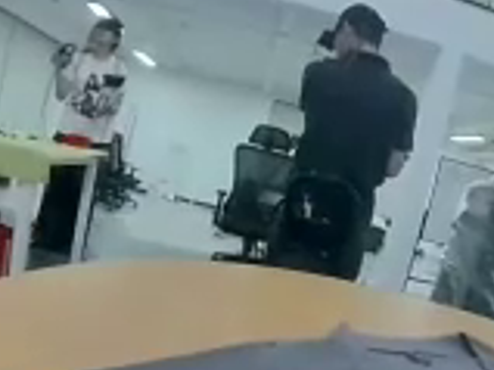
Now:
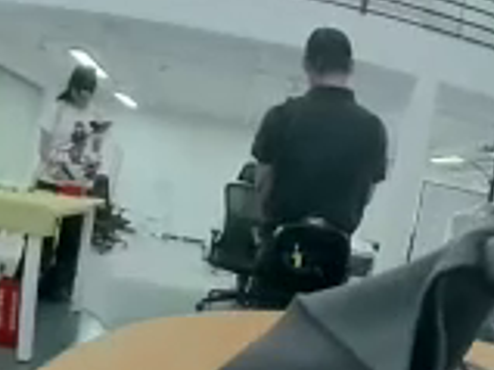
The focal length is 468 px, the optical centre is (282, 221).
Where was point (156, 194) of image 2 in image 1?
[171, 156]
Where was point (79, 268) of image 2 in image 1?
[80, 221]
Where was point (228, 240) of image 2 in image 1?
[236, 204]
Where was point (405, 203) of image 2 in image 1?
[422, 177]
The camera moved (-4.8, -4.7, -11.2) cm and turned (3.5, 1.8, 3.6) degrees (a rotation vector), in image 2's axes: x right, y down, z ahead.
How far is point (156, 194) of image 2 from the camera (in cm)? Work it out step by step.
Match in image 1: (171, 156)
Lens distortion: small
With the camera's turn undone = (171, 156) rotated by (-3.5, -1.8, -3.6) degrees = (153, 192)
Shift in x = 153 − 156 = -3 px, too small to triangulate
Estimated depth ≈ 831.0 cm
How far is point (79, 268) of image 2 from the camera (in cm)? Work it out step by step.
Match in image 1: (80, 221)
Lens distortion: too large to triangulate
Estimated depth ≈ 288.3 cm
